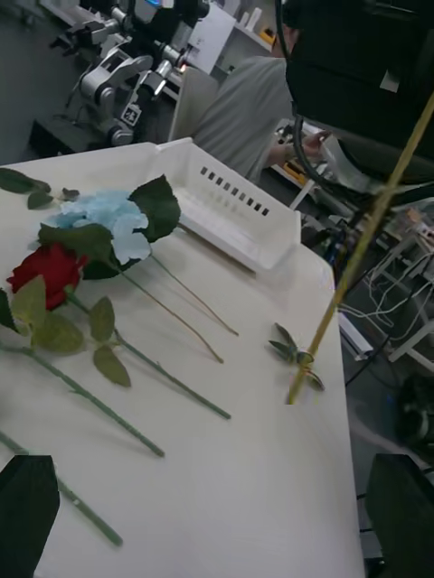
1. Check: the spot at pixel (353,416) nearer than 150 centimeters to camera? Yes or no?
No
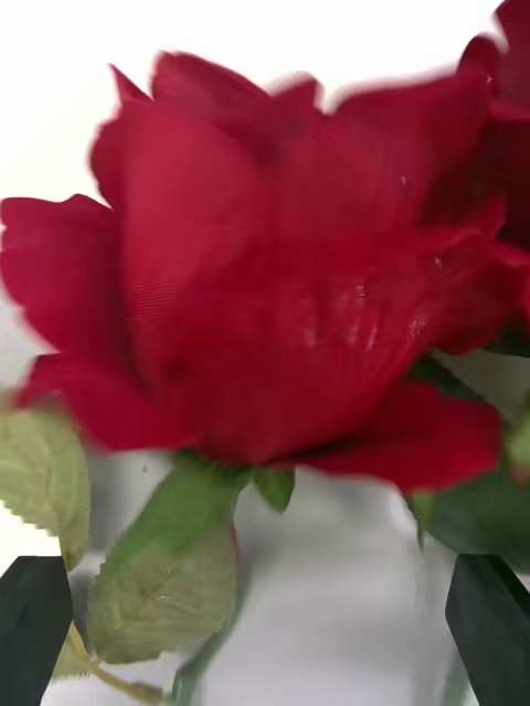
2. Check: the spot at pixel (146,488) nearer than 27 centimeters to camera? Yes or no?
Yes
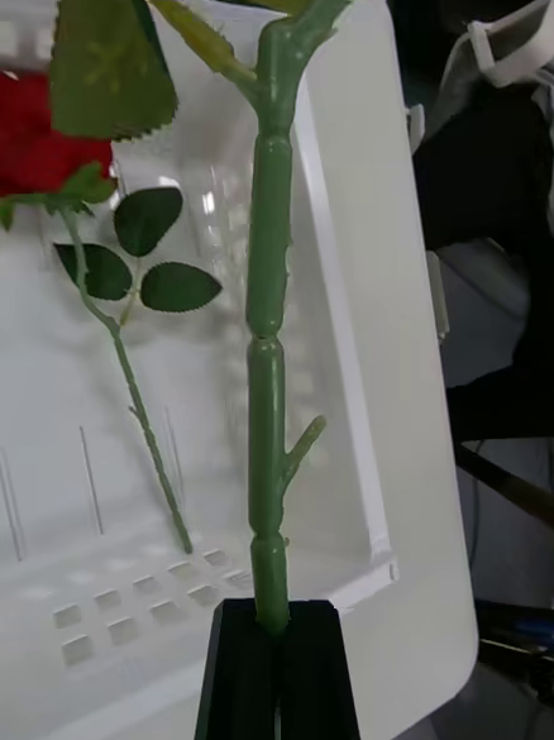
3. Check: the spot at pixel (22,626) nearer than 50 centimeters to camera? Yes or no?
Yes
